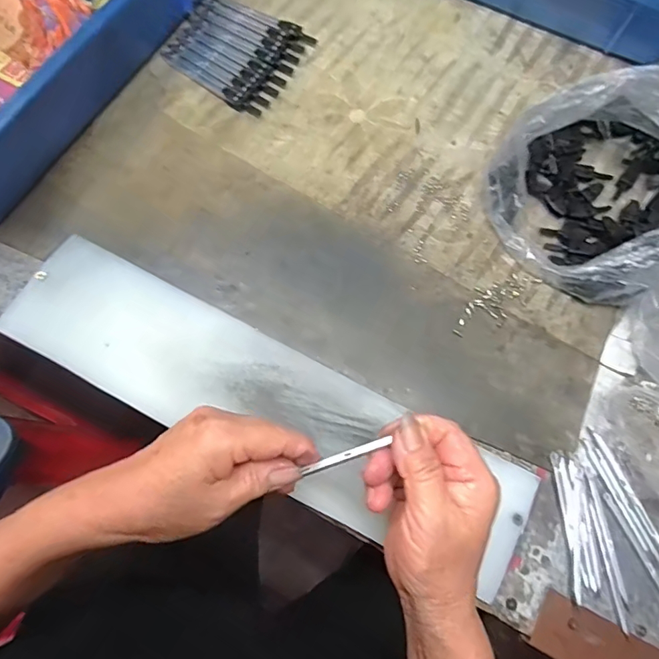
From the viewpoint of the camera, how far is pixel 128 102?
44.3 cm

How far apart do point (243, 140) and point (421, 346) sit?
9.47 inches

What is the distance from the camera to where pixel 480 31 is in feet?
1.619

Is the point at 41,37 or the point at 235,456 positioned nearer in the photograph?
the point at 235,456

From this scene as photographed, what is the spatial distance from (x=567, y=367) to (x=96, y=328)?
362mm

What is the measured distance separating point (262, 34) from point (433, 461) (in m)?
0.420

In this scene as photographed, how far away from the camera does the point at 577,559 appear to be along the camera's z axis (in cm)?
34.3

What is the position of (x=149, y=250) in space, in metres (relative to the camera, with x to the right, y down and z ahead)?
(-0.146, -0.064, 0.400)

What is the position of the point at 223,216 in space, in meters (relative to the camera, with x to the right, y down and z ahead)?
(-0.089, -0.095, 0.416)

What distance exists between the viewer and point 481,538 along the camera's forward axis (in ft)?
0.843

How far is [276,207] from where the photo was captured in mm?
421

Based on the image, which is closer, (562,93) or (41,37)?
(562,93)

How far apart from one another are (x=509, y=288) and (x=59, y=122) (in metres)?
0.387

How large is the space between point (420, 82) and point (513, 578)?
0.429 m

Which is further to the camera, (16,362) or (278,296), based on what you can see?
(16,362)

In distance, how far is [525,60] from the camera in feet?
1.606

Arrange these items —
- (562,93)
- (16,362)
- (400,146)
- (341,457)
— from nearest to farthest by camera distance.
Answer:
(341,457) → (562,93) → (400,146) → (16,362)

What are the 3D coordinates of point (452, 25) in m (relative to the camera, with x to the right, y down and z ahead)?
(0.122, -0.300, 0.494)

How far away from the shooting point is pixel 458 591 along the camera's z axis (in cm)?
25.4

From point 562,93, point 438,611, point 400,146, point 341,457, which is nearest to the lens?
point 438,611

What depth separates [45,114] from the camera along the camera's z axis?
0.373 m

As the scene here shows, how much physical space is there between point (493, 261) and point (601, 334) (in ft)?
0.338

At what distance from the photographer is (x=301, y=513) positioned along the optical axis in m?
0.906
